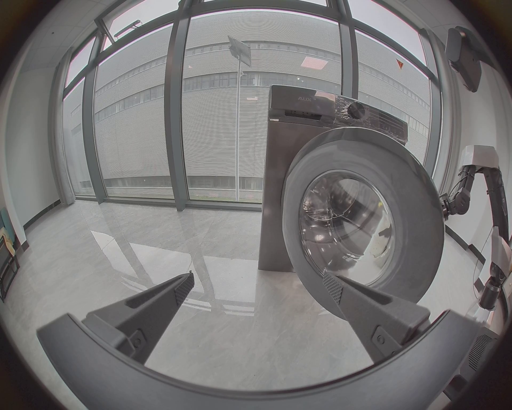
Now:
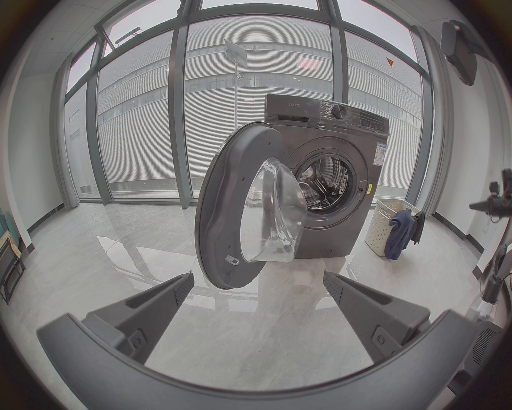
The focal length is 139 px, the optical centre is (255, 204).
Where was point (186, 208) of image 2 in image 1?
[181, 210]
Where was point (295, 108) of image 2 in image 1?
[306, 103]
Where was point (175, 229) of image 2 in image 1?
[169, 233]
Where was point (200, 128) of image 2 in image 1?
[199, 127]
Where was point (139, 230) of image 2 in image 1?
[131, 232]
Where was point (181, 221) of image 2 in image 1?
[175, 225]
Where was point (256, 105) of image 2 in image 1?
[259, 105]
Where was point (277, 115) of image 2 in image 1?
[284, 110]
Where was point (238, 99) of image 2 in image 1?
[240, 96]
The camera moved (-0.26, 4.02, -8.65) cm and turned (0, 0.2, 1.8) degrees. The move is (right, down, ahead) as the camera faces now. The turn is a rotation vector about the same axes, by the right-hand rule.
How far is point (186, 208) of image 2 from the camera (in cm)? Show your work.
Match in image 1: (181, 210)
Lens distortion: too large to triangulate
Depth by eye ≈ 136.9 cm
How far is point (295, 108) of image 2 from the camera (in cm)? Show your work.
Match in image 1: (306, 103)
Lens distortion: too large to triangulate
Depth by eye ≈ 44.4 cm
